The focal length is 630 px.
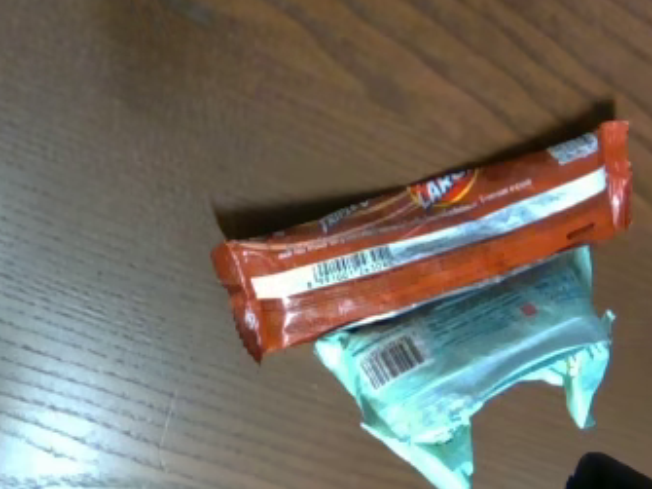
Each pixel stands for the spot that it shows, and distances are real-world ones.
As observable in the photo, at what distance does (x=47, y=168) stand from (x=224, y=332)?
3.70 inches

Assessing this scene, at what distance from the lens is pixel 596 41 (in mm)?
271

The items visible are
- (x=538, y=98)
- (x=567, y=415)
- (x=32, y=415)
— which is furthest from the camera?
(x=567, y=415)

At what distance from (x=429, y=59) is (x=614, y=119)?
3.60 inches

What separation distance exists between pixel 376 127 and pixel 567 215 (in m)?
0.08

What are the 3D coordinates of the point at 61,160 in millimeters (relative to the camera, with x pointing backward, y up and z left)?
(-218, 30, 95)

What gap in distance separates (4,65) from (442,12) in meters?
0.16

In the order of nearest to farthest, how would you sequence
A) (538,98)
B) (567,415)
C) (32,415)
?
(32,415) → (538,98) → (567,415)

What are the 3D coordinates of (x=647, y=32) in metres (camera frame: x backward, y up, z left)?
(-0.277, 0.087, -0.131)

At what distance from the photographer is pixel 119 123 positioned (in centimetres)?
22.1

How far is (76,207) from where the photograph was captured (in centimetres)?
22.4

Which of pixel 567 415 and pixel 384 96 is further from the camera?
pixel 567 415

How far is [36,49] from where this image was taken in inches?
8.09

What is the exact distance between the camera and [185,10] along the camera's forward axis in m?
0.22

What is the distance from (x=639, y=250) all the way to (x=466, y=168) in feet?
0.34

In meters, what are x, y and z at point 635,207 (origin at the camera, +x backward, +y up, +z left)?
(-0.302, 0.016, -0.139)

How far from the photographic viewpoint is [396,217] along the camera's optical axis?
0.828ft

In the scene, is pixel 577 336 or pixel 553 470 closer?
pixel 577 336

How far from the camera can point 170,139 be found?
0.748ft

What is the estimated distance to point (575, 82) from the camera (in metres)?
0.27

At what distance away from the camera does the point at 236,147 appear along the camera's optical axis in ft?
0.78

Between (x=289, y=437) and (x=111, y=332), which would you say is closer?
(x=111, y=332)

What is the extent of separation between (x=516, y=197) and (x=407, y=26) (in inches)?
3.07
